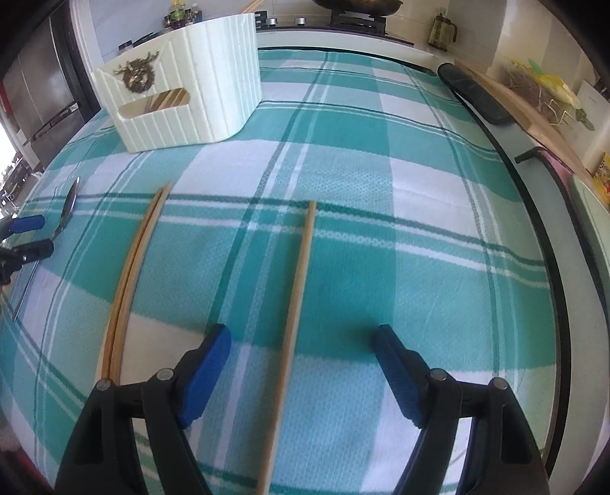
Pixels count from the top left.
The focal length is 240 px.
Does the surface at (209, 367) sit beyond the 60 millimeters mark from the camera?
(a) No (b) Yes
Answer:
(b)
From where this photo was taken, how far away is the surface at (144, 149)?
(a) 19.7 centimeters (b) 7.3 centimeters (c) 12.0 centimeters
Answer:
(a)
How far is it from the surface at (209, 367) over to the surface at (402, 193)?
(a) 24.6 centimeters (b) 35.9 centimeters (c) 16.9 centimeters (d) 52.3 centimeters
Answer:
(c)
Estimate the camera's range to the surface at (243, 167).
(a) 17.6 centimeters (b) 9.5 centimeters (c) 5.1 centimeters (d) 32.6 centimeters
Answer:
(a)
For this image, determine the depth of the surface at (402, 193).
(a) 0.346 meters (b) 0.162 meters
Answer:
(b)
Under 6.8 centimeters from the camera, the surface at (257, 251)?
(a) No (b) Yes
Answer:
(a)
